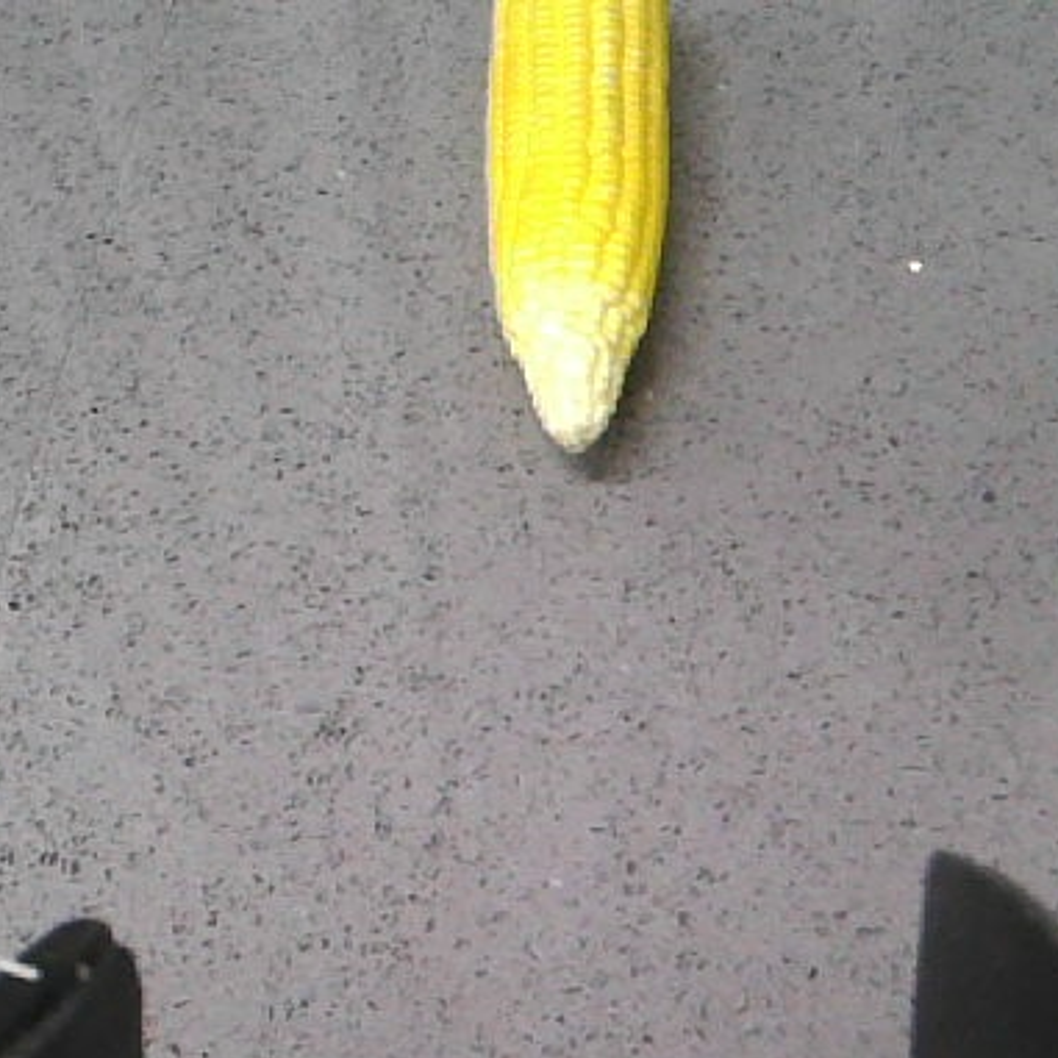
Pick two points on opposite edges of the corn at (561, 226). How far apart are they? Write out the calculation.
Physical size ≈ 4.3 cm
Edge pixels: (490, 226), (662, 226)
Apparent size = 662 - 490 = 172 px
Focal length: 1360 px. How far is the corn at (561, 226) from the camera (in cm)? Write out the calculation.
Distance = focal length * physical size / apparent size = 1360 * 4.3 / 172 = 34.0 cm
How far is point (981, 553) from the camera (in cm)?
32.7
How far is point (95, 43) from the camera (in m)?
0.434
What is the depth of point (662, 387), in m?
0.356
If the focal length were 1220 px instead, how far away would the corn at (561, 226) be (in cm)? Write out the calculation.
Distance = focal length * physical size / apparent size = 1220 * 4.3 / 172 = 30.5 cm
